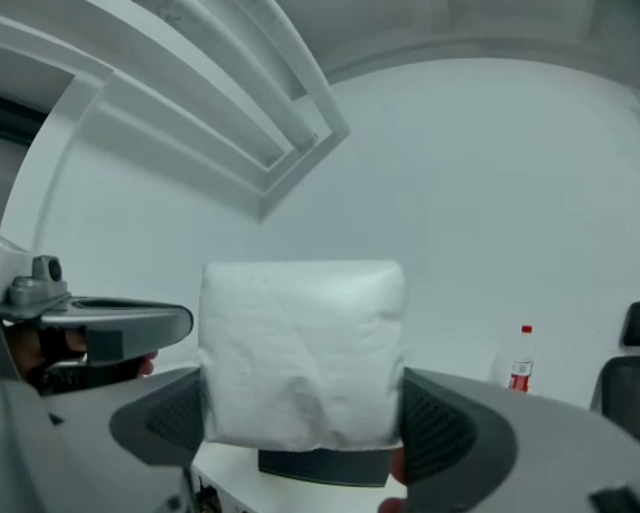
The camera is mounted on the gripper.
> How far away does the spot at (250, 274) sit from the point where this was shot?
8.4 cm
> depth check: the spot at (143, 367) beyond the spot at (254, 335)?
Yes
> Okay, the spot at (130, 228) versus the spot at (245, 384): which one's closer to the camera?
The spot at (245, 384)
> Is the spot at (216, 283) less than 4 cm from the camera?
No
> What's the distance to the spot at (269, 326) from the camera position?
7.2 cm
